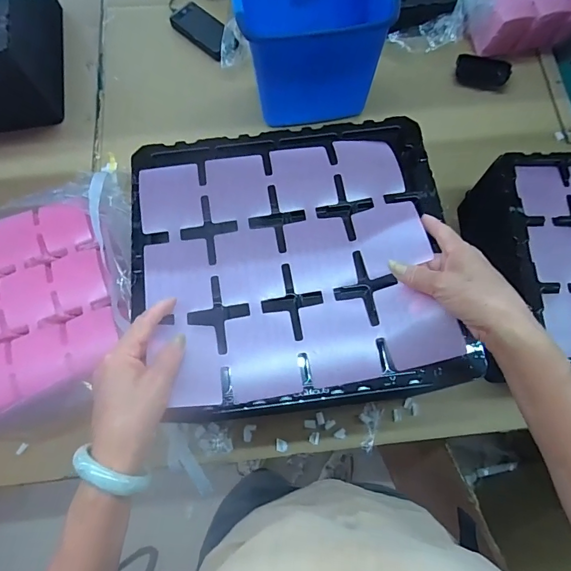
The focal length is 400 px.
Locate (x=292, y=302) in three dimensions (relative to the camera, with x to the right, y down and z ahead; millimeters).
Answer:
(8, 19, 443)

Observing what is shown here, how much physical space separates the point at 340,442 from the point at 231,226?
15.50 inches

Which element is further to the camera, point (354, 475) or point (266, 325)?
point (354, 475)

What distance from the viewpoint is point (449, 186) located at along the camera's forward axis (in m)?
0.757

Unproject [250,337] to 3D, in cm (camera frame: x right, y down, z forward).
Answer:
(-3.8, 5.6, 43.2)

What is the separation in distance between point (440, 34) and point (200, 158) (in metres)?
0.666

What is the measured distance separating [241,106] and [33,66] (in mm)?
401

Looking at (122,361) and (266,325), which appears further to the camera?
(266,325)

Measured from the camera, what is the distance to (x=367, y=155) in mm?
501

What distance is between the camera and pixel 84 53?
2.879ft

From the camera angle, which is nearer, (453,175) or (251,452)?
(251,452)

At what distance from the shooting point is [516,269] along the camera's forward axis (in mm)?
582

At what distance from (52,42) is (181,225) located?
27.08 inches

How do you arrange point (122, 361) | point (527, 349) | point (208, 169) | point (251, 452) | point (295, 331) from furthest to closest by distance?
1. point (251, 452)
2. point (208, 169)
3. point (295, 331)
4. point (122, 361)
5. point (527, 349)

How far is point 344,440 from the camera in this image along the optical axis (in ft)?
2.109

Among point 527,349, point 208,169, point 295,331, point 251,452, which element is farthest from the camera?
point 251,452

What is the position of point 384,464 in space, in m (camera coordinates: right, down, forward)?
(0.309, 0.556, 1.239)

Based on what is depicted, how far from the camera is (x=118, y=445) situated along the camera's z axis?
1.071 feet

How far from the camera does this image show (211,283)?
45.3 cm

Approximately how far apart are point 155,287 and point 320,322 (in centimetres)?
18.9

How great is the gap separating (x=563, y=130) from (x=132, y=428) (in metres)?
0.945

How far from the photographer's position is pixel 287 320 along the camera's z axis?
43.5 centimetres

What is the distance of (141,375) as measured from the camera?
13.86 inches
